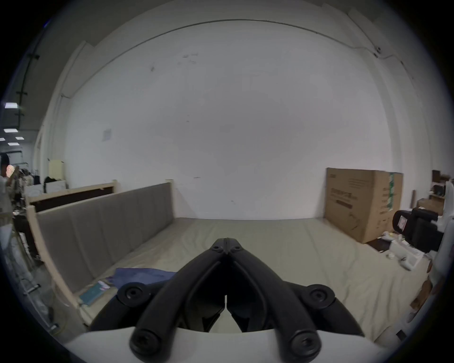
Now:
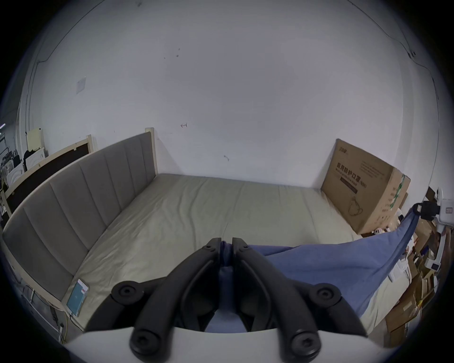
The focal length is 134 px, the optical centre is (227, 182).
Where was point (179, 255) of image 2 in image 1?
hidden
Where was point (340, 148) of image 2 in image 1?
[330, 175]
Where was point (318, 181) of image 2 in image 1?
[318, 211]
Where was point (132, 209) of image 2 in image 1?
[155, 240]
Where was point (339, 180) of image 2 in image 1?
[335, 203]
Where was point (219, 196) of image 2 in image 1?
[229, 231]
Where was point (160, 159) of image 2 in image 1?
[178, 206]
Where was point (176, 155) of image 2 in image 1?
[192, 202]
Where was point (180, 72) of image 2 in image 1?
[192, 135]
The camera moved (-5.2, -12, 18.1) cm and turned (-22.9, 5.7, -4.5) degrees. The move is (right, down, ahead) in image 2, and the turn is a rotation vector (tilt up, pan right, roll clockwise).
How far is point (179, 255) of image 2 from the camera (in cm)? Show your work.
Match in image 1: hidden, so can't triangulate
Depth by eye: about 44.7 cm
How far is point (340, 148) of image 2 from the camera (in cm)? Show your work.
Match in image 1: (330, 175)
Lens distortion: too large to triangulate
Depth by eye: about 83.5 cm
